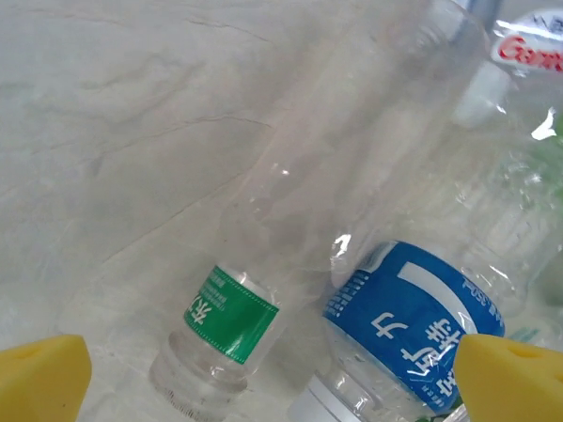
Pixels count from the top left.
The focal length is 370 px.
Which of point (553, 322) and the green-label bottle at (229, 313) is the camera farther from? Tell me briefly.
I'd go with point (553, 322).

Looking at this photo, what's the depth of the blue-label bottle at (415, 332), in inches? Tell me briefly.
About 5.3 in from the camera.

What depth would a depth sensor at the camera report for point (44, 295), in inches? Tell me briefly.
The depth is 7.2 in.

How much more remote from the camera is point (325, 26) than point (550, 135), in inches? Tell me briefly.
Point (325, 26) sits 2.2 in further back.

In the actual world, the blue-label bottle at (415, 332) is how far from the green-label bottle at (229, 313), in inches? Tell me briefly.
Just about 2.8 in.

